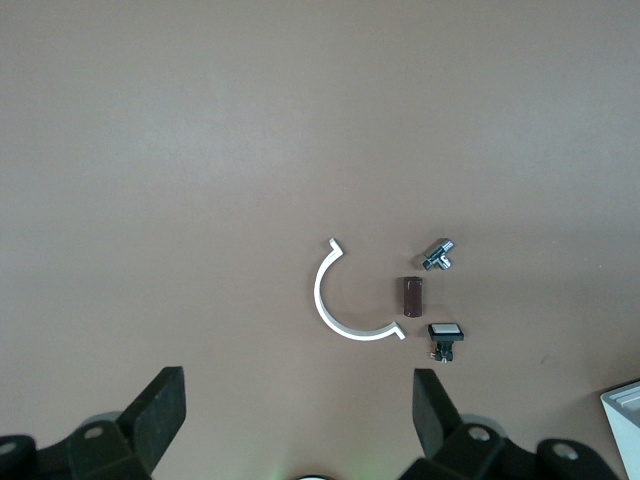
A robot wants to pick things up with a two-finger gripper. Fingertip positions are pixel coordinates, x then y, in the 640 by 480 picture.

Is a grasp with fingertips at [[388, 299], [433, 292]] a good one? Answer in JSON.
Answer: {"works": true}

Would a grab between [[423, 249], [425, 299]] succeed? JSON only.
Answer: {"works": false, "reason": "slips"}

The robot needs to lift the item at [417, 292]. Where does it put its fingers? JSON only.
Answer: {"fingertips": [[396, 295], [425, 294]]}

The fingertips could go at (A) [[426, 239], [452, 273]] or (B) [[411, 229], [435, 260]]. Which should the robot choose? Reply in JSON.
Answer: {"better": "A", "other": "finger_hits_object"}

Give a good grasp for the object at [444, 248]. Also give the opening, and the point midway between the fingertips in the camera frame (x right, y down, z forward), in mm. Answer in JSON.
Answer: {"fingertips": [[426, 244], [451, 269]], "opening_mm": 58, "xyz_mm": [187, 20, 624]}

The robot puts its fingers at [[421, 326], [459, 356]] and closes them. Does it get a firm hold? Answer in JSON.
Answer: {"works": true}

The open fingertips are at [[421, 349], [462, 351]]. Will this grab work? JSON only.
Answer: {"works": true}

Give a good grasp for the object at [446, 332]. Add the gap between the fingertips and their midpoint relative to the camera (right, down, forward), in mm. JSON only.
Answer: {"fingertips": [[443, 317], [446, 365]], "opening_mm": 86, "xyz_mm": [203, 163, 644]}

